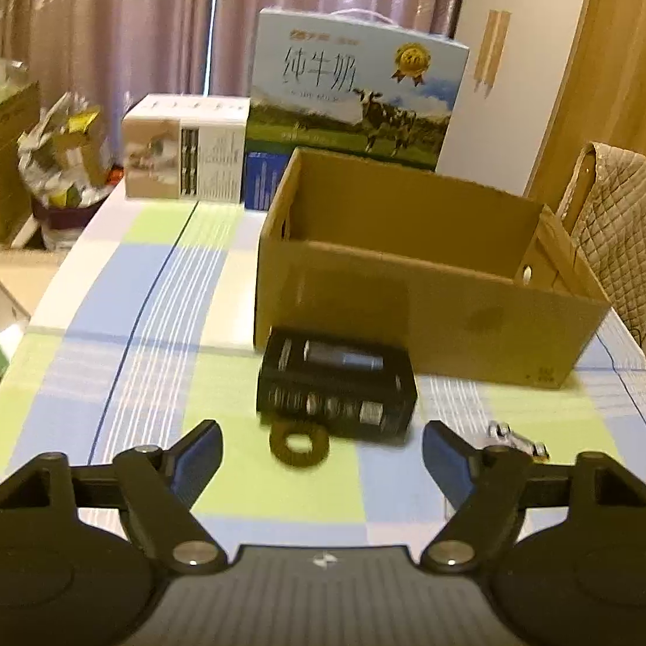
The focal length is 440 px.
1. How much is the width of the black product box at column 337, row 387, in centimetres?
Around 8.6 cm across.
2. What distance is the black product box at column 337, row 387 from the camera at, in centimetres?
The camera is 33.8 cm from the black product box at column 337, row 387.
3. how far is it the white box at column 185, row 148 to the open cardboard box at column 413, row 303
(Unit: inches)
About 15.9 in, straight-line.
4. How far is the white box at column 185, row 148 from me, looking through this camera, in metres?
About 0.559 m.
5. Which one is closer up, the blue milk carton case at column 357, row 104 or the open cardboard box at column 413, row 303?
It looks like the open cardboard box is nearer.
